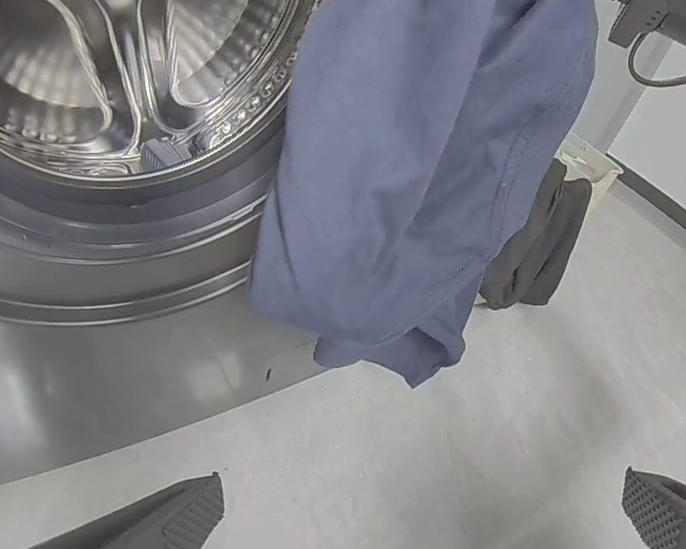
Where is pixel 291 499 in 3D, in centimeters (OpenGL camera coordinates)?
(-6.8, -27.0, -49.0)

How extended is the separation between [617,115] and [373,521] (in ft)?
7.70

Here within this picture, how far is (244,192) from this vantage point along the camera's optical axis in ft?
1.10

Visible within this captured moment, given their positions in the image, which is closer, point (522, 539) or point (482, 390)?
point (522, 539)

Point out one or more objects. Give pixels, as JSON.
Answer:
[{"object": "blue garment", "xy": [432, 109]}]

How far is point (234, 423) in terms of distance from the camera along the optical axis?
54.6 centimetres

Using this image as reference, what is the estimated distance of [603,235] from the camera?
137.2 centimetres

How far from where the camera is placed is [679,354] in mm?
943

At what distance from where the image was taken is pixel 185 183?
363mm

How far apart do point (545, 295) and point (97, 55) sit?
35.17 inches

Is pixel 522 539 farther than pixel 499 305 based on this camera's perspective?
No

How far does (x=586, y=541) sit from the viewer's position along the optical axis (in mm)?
510

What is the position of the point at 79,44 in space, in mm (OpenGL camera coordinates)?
(-307, 254, -420)

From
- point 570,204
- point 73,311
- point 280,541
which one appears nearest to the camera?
point 73,311

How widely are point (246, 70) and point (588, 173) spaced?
2.468ft

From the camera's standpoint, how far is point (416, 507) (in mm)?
514

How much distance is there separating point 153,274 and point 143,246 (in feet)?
0.11

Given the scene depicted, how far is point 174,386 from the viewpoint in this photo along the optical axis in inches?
17.48
